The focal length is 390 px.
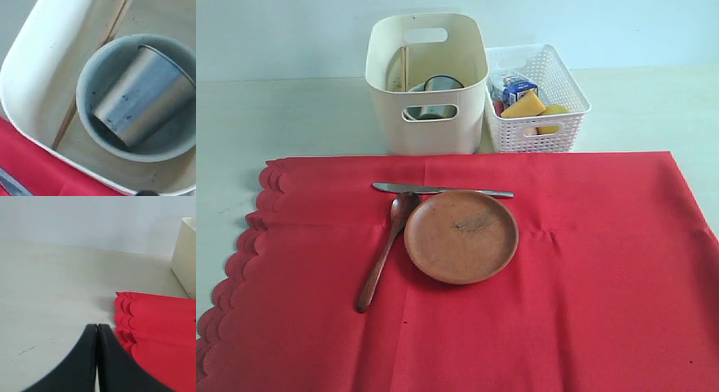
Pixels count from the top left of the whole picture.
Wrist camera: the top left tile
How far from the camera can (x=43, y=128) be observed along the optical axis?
425mm

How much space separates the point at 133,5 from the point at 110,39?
0.053 metres

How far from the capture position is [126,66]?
15.19 inches

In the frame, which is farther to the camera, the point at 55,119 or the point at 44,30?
the point at 55,119

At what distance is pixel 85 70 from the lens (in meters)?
0.399

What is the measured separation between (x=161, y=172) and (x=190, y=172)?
5.8 centimetres

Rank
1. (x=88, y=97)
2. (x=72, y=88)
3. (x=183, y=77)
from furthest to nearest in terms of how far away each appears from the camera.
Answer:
1. (x=72, y=88)
2. (x=88, y=97)
3. (x=183, y=77)

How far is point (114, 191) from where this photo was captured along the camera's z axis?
1.301ft

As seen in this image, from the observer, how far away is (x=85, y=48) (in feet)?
1.495

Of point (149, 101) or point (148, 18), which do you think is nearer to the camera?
point (149, 101)

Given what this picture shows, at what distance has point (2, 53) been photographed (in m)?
0.461

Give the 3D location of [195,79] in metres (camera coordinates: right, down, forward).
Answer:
(0.092, -0.017, 0.393)

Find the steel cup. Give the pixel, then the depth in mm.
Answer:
(143, 95), 358 mm

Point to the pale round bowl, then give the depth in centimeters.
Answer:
(88, 98), 39.4 centimeters

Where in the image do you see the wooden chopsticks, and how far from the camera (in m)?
(118, 10), 0.464 m

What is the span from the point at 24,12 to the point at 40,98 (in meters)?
0.122

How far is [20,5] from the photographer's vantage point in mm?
480

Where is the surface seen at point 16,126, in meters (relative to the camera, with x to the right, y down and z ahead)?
(-0.060, 0.021, 0.281)

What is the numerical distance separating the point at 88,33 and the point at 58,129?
120 millimetres

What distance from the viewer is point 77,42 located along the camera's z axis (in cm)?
45.4
